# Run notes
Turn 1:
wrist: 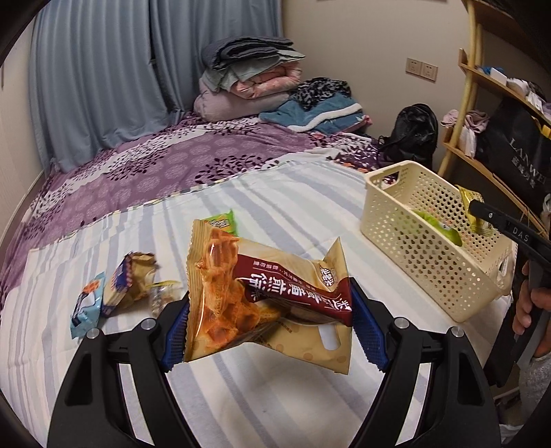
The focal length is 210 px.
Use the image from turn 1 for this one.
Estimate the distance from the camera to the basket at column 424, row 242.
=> 9in
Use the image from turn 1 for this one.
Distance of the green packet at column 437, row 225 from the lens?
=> 9in
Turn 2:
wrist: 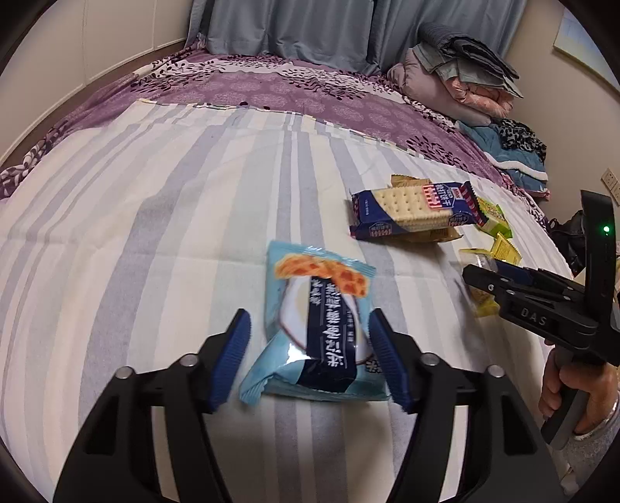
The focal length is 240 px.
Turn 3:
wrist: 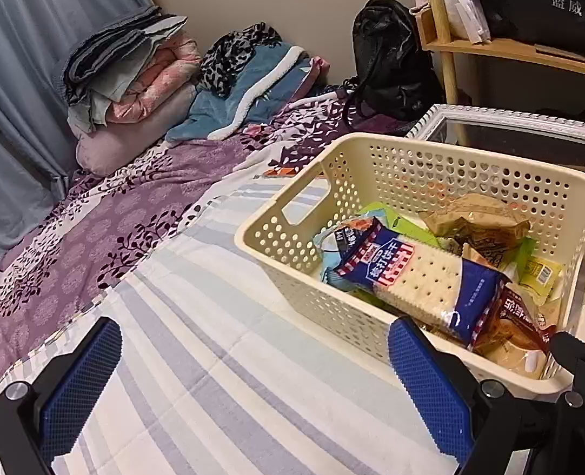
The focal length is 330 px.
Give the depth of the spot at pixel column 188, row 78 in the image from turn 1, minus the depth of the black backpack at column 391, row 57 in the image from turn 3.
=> 17in
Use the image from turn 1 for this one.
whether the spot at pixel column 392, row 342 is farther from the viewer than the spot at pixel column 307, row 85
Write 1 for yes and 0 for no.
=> 0
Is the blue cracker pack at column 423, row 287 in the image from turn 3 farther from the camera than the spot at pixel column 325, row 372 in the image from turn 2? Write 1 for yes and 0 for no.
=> 1
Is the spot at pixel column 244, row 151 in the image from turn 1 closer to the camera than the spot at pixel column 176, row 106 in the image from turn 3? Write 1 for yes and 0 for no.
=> 1
